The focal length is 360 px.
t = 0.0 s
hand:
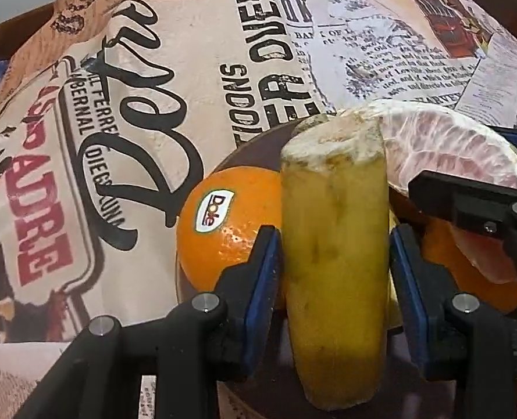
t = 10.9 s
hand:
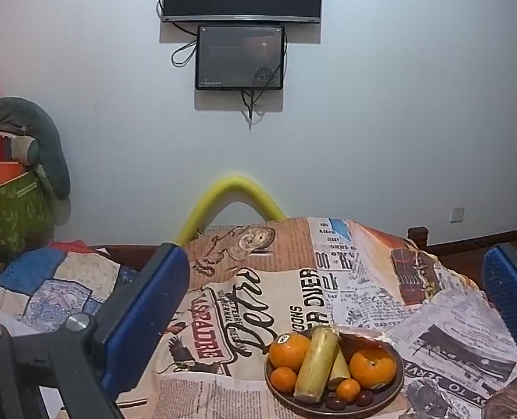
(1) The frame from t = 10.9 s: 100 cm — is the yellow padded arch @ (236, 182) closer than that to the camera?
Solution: No
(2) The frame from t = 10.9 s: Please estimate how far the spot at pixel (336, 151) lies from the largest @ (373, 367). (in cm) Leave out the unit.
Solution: 139.0
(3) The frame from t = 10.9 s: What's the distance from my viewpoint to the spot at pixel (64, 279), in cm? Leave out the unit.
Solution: 98.7
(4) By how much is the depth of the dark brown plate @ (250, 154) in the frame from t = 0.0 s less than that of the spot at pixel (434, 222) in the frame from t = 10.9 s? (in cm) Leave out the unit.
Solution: 167.3
